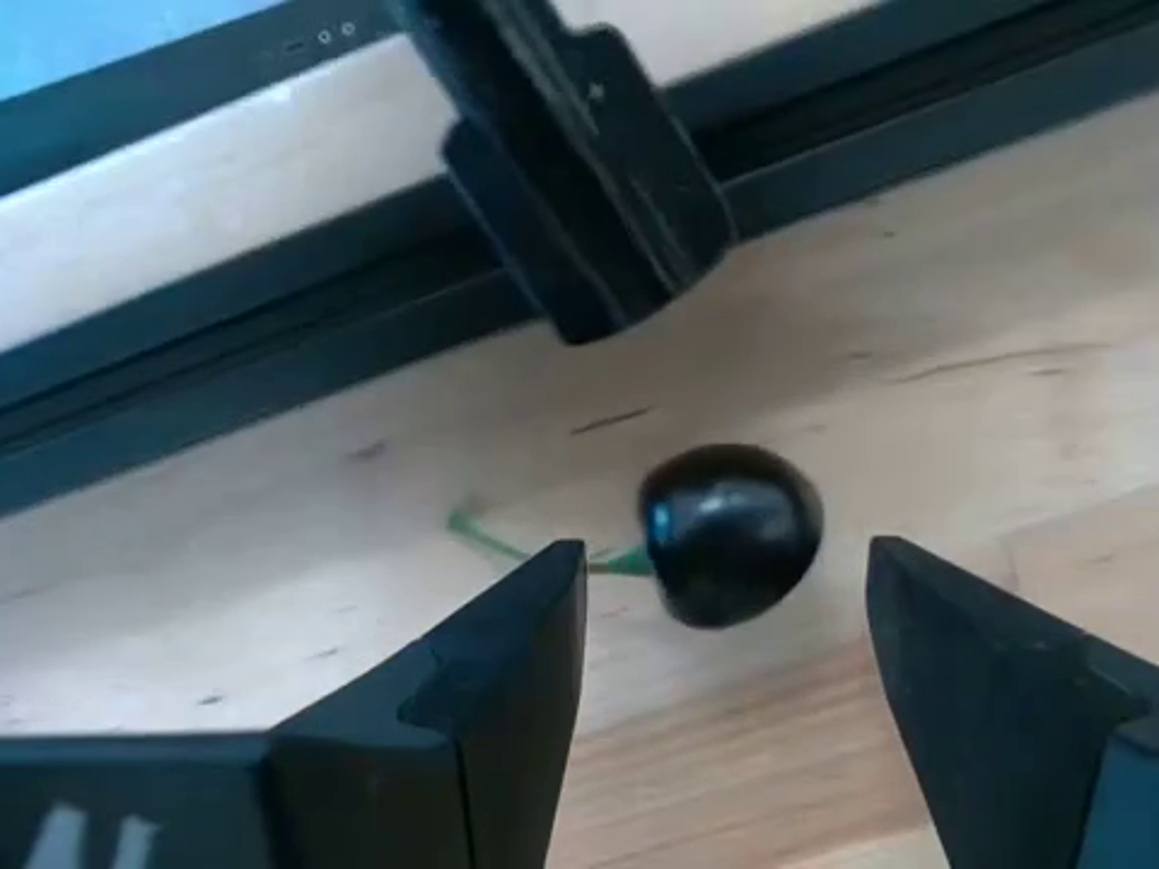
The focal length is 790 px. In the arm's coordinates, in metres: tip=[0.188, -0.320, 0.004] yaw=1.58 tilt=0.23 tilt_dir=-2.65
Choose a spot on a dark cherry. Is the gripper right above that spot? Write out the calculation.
Dark cherry: pixel (730, 508)
Spot straight below the gripper: (739, 571)
Error right in the picture ≈ -0.002 m
Error up in the picture ≈ 0.010 m
Picture right, in the arm's axes = (cos(yaw), sin(yaw)) = (cos(1.58), sin(1.58)) = (-0.009, 1.000)
Picture up, in the arm's axes = (-sin(yaw), cos(yaw)) = (-1.000, -0.009)
Move = error right × picture right + error up × picture up = -0.002 × (-0.009, 1.000) + 0.010 × (-1.000, -0.009) = (-0.010, -0.002) m
Goal = tip + move = (0.188, -0.320) + (-0.010, -0.002) = (0.178, -0.322) m
Distance to move = √((-0.010)² + (-0.002)²) = 0.010 m
Lined up (within 0.02 m)? 0.010 < 0.02, so yes
